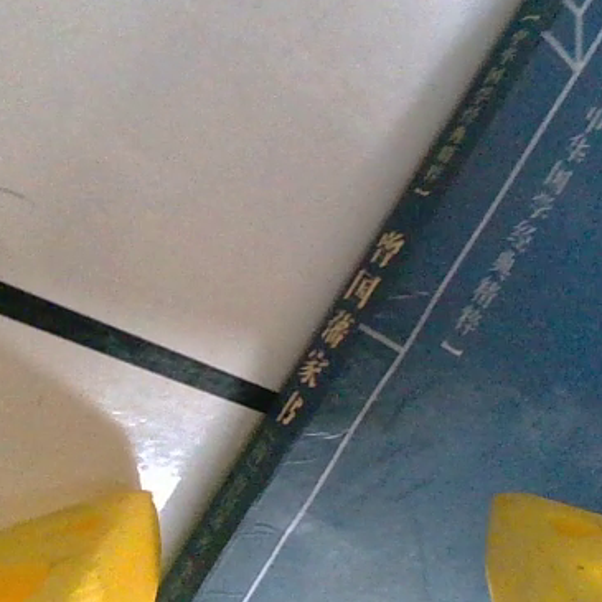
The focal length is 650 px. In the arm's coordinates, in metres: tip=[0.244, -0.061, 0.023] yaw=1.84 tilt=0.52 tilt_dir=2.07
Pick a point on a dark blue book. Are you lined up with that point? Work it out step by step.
Dark blue book: pixel (561, 332)
Spot straight below the gripper: (299, 498)
Gap right in the image ~ 0.049 m
Gap up in the image ~ 0.017 m
Image right, in the arm's axes = (cos(yaw), sin(yaw)) = (cos(1.84), sin(1.84)) = (-0.266, 0.964)
Image up, in the arm's axes = (-sin(yaw), cos(yaw)) = (-0.964, -0.266)
Move = gap right * image right + gap up * image up = 0.049 * (-0.266, 0.964) + 0.017 * (-0.964, -0.266) = (-0.029, 0.043) m
New position = tip + move = (0.244, -0.061) + (-0.029, 0.043) = (0.215, -0.018) m
Length of the move = sqrt((-0.029)**2 + 0.043**2) = 0.052 m
Lined up (within 0.02 m)? 0.052 >= 0.02, so no
